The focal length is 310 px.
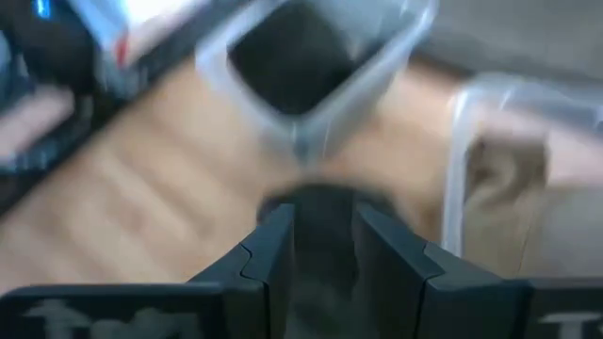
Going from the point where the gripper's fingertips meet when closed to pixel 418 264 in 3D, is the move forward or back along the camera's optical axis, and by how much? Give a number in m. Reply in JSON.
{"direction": "back", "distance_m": 0.044}

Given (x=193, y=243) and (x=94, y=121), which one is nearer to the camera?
(x=193, y=243)

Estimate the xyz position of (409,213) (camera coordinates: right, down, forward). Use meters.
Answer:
(0.143, 0.057, 0.401)

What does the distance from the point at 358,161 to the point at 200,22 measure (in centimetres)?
43.6

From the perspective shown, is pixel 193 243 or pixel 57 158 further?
pixel 57 158

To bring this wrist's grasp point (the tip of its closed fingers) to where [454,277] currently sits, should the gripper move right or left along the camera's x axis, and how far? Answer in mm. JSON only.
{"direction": "right", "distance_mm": 19}

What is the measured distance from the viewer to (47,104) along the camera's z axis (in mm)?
529

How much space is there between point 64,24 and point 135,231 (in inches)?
11.77

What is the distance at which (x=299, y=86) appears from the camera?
405 mm

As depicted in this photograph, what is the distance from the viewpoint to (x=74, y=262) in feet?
1.351

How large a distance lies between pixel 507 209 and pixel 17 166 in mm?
684

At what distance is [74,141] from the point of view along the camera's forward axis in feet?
1.617

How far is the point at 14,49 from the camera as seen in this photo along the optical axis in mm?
391

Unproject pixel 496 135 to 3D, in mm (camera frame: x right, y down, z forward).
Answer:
(222, -40, 345)

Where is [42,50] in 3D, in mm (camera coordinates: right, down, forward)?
(-338, -157, 397)

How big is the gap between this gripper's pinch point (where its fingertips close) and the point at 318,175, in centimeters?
33.0

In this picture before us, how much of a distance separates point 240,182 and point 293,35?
0.219m

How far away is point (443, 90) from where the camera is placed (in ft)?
1.594

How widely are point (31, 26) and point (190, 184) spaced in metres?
0.278

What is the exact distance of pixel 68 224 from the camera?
439 millimetres

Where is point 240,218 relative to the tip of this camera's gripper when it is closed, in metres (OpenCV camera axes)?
(-0.092, 0.048, 0.311)

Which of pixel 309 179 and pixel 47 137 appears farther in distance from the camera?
pixel 47 137

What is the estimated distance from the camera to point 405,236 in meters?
0.078

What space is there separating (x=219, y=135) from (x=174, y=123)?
84mm

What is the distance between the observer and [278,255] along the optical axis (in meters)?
0.068
